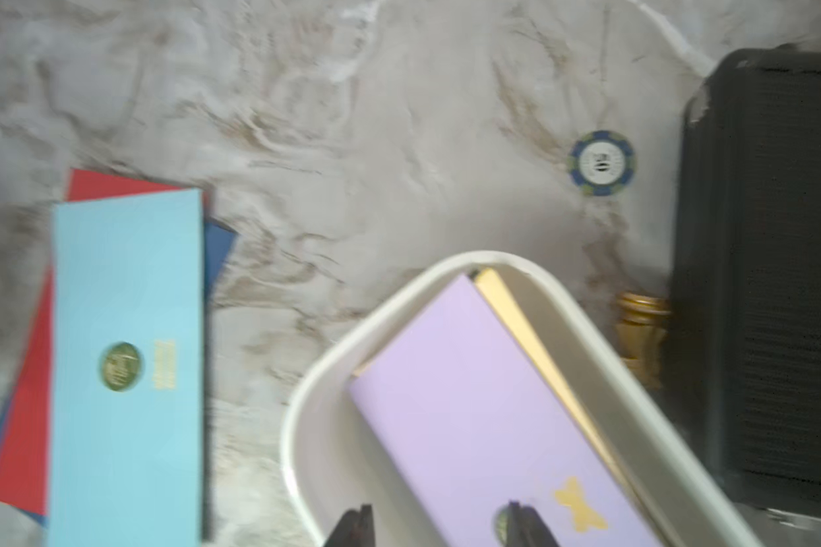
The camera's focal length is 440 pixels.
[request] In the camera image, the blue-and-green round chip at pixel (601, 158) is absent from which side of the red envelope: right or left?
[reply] Left
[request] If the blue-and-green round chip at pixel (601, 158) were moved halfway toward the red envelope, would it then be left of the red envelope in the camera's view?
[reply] No
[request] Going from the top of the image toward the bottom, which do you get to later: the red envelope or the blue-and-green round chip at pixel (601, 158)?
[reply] The red envelope
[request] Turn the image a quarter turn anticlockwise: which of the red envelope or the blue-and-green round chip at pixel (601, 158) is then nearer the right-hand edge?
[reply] The red envelope
